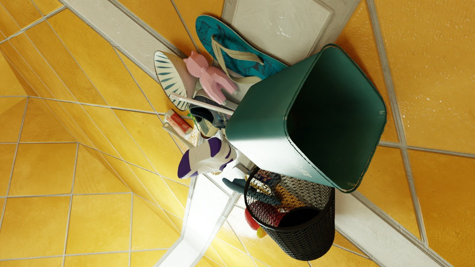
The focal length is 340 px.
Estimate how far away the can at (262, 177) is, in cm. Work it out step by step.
Edges: (245, 174), (276, 187)
Physical size across the view ≈ 10.1 cm
Size in pixels = √((276 − 245)² + (187 − 174)²) = 34 px
Depth = focal length × physical size ÷ size in pixels = 340 × 10.1 ÷ 34 = 101.0 cm
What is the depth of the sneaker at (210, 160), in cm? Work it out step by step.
Edges: (178, 164), (236, 153)
Physical size across the view ≈ 19.7 cm
Size in pixels = √((236 − 178)² + (164 − 153)²) = 59 px
Depth = focal length × physical size ÷ size in pixels = 340 × 19.7 ÷ 59 = 113.5 cm
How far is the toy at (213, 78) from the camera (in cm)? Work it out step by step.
Edges: (192, 51), (235, 95)
Physical size across the view ≈ 15.3 cm
Size in pixels = √((235 − 192)² + (95 − 51)²) = 62 px
Depth = focal length × physical size ÷ size in pixels = 340 × 15.3 ÷ 62 = 83.9 cm
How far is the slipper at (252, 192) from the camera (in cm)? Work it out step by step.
Edges: (222, 178), (280, 203)
Physical size across the view ≈ 21.3 cm
Size in pixels = √((280 − 222)² + (203 − 178)²) = 63 px
Depth = focal length × physical size ÷ size in pixels = 340 × 21.3 ÷ 63 = 115.0 cm
